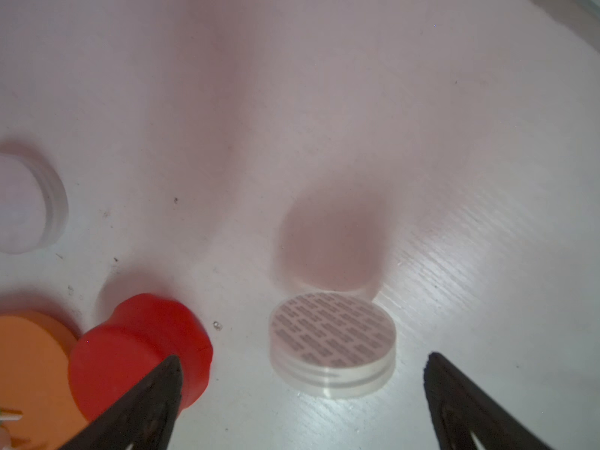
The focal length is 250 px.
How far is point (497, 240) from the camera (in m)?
0.122
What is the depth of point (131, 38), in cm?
13.5
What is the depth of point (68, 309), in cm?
16.8
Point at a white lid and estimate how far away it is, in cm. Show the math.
Position in the image: (16, 205)
Edges: (9, 253), (21, 156)
Size in pixels = sqrt((21 - 9)**2 + (253 - 156)**2) = 98 px
True size ~ 5.5 cm
Distance from the camera = focal length * true size / size in pixels = 250 * 5.5 / 98 = 14.0 cm
